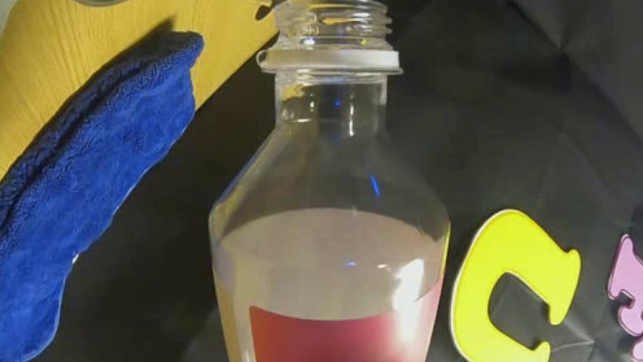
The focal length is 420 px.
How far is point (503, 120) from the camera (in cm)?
65.8
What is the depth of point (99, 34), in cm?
20.9
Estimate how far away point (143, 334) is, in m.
0.442
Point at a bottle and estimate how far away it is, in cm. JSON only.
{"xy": [328, 216], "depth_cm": 8.2}
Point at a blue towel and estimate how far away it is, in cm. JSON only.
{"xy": [116, 129], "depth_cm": 26.6}
